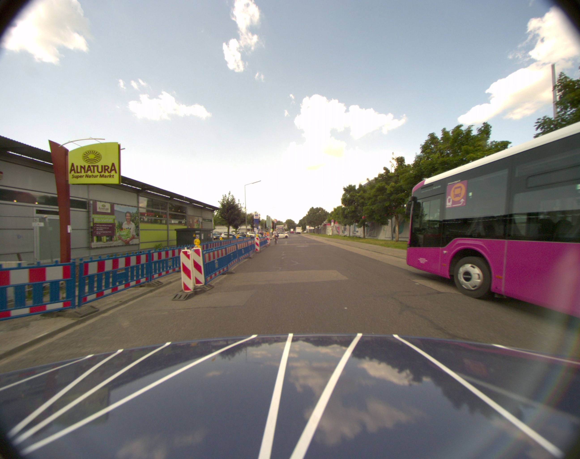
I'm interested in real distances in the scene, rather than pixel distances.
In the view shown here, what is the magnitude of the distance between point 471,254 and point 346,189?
29.3 metres

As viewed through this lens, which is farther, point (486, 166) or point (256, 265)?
point (256, 265)

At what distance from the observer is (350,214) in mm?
30536

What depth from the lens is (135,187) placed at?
14.3 metres

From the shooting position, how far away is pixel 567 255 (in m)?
3.08

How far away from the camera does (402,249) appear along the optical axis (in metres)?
16.1

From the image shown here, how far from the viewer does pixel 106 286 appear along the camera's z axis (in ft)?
22.1

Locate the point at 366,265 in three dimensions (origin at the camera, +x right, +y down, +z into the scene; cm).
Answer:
(356, 159, 960)

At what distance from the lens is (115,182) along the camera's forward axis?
8.26 m

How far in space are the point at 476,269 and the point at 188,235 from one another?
1850 centimetres

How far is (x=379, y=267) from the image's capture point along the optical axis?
927cm

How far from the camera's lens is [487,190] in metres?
5.29

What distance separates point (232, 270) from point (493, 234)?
350 inches

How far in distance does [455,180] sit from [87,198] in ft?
55.5

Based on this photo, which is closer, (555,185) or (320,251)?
(555,185)

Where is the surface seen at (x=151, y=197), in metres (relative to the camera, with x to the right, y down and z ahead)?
(-11.49, -2.79, 16.72)

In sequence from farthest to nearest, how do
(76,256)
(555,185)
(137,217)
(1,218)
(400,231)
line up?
1. (400,231)
2. (137,217)
3. (76,256)
4. (1,218)
5. (555,185)

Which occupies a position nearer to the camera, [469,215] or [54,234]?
[469,215]

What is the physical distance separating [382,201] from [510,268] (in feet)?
64.9

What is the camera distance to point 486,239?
14.9 ft

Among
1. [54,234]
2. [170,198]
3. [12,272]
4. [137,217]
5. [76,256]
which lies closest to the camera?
[12,272]

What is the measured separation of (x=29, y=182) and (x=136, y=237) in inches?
257

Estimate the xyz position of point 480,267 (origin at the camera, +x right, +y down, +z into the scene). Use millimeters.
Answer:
(4234, 805, 4556)
